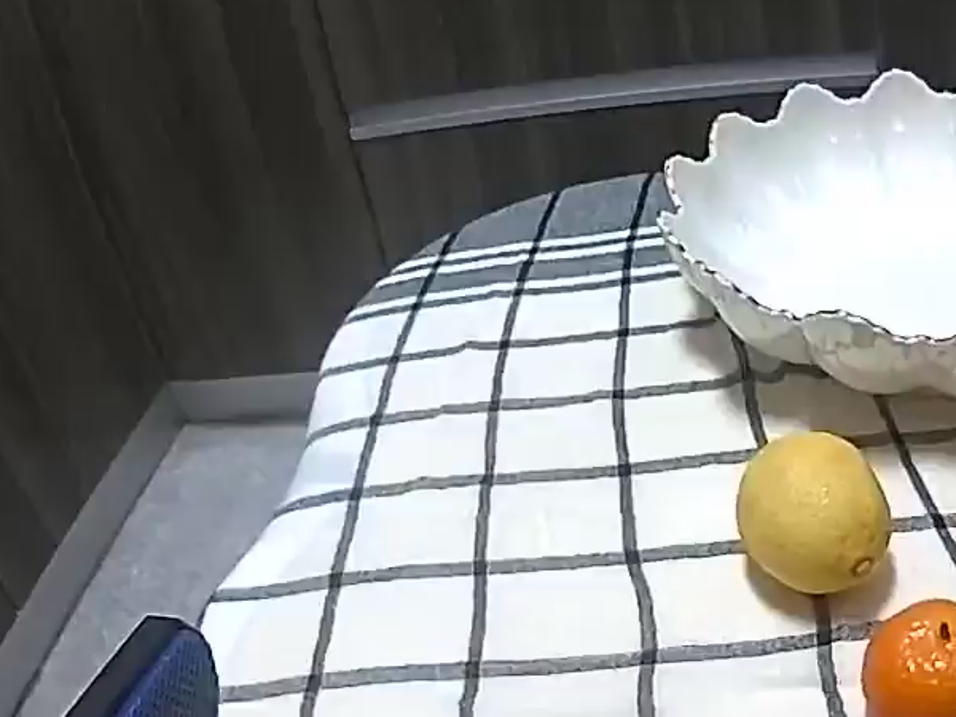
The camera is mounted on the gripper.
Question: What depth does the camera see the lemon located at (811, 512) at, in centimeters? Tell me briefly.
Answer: Roughly 32.6 cm.

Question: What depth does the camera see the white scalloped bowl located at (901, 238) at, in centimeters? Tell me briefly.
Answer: Roughly 54.9 cm.

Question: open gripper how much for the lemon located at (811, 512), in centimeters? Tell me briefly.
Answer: About 5.3 cm, judging by the image.

